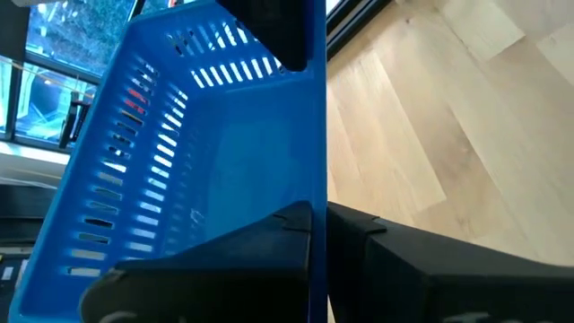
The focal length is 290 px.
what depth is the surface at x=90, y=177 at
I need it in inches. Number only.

6.8

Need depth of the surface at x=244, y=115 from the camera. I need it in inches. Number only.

8.8

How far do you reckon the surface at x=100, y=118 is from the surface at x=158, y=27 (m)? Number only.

0.073

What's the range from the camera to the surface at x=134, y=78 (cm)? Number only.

20.5

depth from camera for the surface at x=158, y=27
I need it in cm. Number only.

19.8

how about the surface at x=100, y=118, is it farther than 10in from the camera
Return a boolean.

False

